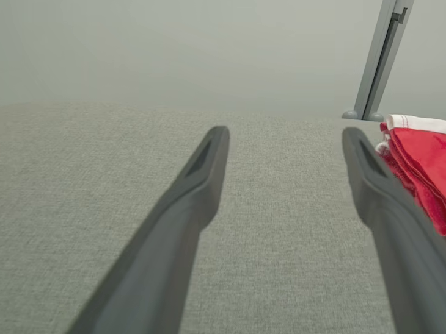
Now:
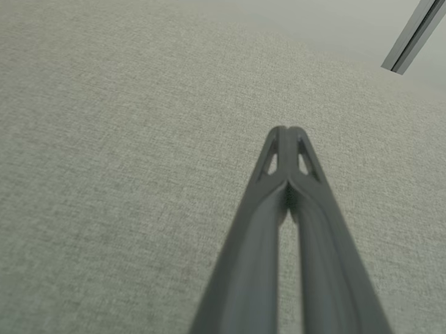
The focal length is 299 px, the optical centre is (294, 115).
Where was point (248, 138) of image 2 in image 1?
[213, 264]
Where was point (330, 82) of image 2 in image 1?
[295, 161]
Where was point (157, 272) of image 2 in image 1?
out of view
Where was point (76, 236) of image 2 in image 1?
out of view
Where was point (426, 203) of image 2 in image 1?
hidden
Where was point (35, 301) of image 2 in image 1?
out of view
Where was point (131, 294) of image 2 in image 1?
out of view
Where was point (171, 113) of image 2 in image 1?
hidden
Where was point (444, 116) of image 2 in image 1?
hidden
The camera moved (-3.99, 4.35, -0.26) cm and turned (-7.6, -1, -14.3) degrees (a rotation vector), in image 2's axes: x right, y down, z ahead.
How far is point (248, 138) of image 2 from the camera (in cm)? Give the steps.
In image 1: (213, 264)
Lens distortion: small
With the camera's turn undone = (213, 264) rotated by (7.6, 1, 14.3) degrees = (195, 195)
Parallax in y = 195 - 138 = 57 px
Pixels from centre = 195 - 115 = 80 px
Depth = (focal length · move down - pixels from centre · move ahead) / parallax = (299 · 4.35 - 80 · (-0.26)) / 57 = (1300.65 - (-20.8)) / 57 = 1321.45 / 57 = 23.2 cm
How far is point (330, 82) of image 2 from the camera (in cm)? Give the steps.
In image 1: (295, 161)
Lens distortion: small
With the camera's turn undone = (295, 161) rotated by (7.6, 1, 14.3) degrees = (294, 121)
Parallax in y = 121 - 82 = 39 px
Pixels from centre = 121 - 115 = 6 px
Depth = (focal length · move down - pixels from centre · move ahead) / parallax = (299 · 4.35 - 6 · (-0.26)) / 39 = (1300.65 - (-1.56)) / 39 = 1302.21 / 39 = 33.4 cm
